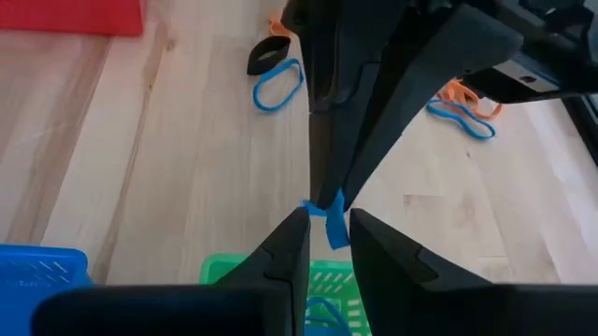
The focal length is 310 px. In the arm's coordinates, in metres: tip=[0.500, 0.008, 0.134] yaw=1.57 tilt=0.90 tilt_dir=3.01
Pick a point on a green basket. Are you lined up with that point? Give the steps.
Green basket: at (333, 284)
Where the gripper would land if lowered straight down: (330, 219)
Offset right in the image ≈ 0.029 m
Offset up in the image ≈ -0.004 m
Image right, in the arm's axes = (cos(yaw), sin(yaw)) = (cos(1.57), sin(1.57)) = (0.001, 1.000)
Image up, in the arm's axes = (-sin(yaw), cos(yaw)) = (-1.000, 0.001)
Move = offset right × image right + offset up × image up = 0.029 × (0.001, 1.000) + (-0.004) × (-1.000, 0.001) = (0.004, 0.029) m
New position = tip + move = (0.500, 0.008) + (0.004, 0.029) = (0.504, 0.037) m
Length of the move = √(0.004² + 0.029²) = 0.029 m
Lined up (within 0.02 m)? 0.029 ≥ 0.02, so no
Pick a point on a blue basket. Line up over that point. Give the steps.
Blue basket: at (42, 271)
Where the gripper would land if lowered straight down: (330, 219)
Offset right in the image ≈ -0.146 m
Offset up in the image ≈ -0.003 m
Image right, in the arm's axes = (cos(yaw), sin(yaw)) = (cos(1.57), sin(1.57)) = (0.001, 1.000)
Image up, in the arm's axes = (-sin(yaw), cos(yaw)) = (-1.000, 0.001)
Move = offset right × image right + offset up × image up = -0.146 × (0.001, 1.000) + (-0.003) × (-1.000, 0.001) = (0.003, -0.146) m
New position = tip + move = (0.500, 0.008) + (0.003, -0.146) = (0.503, -0.138) m
Length of the move = √(0.003² + (-0.146)²) = 0.146 m
Lined up to begin with (within 0.02 m)? 0.146 ≥ 0.02, so no
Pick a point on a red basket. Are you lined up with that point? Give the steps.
Red basket: at (98, 17)
Where the gripper would land if lowered straight down: (330, 219)
Offset right in the image ≈ -0.184 m
Offset up in the image ≈ 0.221 m
Image right, in the arm's axes = (cos(yaw), sin(yaw)) = (cos(1.57), sin(1.57)) = (0.001, 1.000)
Image up, in the arm's axes = (-sin(yaw), cos(yaw)) = (-1.000, 0.001)
Move = offset right × image right + offset up × image up = -0.184 × (0.001, 1.000) + 0.221 × (-1.000, 0.001) = (-0.221, -0.184) m
New position = tip + move = (0.500, 0.008) + (-0.221, -0.184) = (0.279, -0.176) m
Length of the move = √((-0.221)² + (-0.184)²) = 0.288 m
Lined up (within 0.02 m)? 0.288 ≥ 0.02, so no
